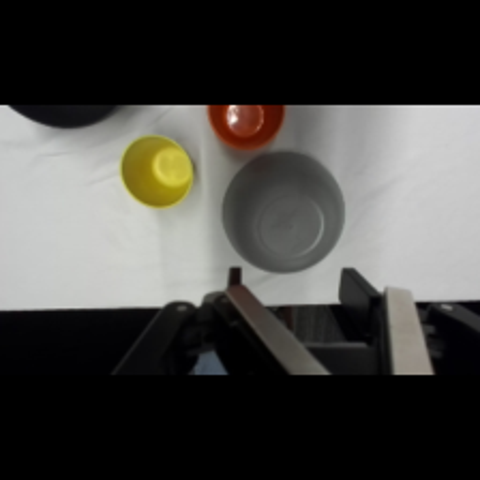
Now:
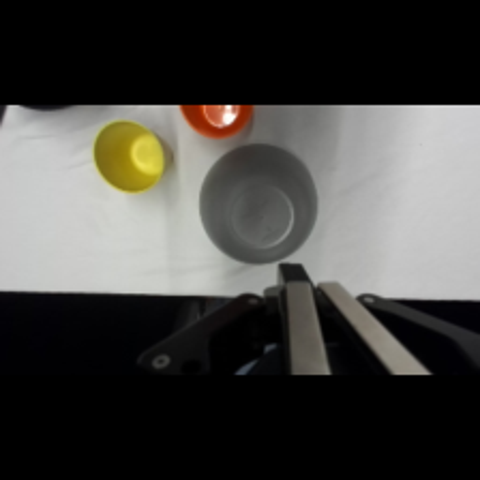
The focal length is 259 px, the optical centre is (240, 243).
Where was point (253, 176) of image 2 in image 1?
[281, 185]
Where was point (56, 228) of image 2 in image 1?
[79, 243]
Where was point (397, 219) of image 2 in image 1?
[425, 222]
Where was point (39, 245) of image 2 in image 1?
[62, 261]
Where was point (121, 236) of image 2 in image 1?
[144, 250]
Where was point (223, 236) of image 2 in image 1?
[251, 247]
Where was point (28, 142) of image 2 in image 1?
[51, 159]
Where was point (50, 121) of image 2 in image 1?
[72, 137]
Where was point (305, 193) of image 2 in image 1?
[333, 200]
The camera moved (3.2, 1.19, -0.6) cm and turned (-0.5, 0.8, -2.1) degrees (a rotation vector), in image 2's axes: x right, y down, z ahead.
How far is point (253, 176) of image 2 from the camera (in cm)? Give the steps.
Same point in image 1: (281, 185)
Lens distortion: small
With the camera's turn undone = (281, 185) rotated by (0.5, -0.8, 2.1) degrees = (280, 184)
Shift in x = 280 − 253 = 27 px
Pixels from centre = 280 − 240 = 40 px
Depth = (focal length × move right − pixels from centre × move ahead) ÷ shift = (259 × 3.2 − 40 × (-0.6)) ÷ 27 = (828.8 − (-24)) ÷ 27 = 852.8 ÷ 27 = 31.6 cm
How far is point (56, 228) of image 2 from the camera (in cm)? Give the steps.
Same point in image 1: (79, 243)
Lens distortion: small
With the camera's turn undone = (79, 243) rotated by (0.5, -0.8, 2.1) degrees = (74, 235)
Shift in x = 74 − 56 = 18 px
Pixels from centre = 74 − 240 = -166 px
Depth = (focal length × move right − pixels from centre × move ahead) ÷ shift = (259 × 3.2 − (-166) × (-0.6)) ÷ 18 = (828.8 − 99.6) ÷ 18 = 729.2 ÷ 18 = 40.5 cm
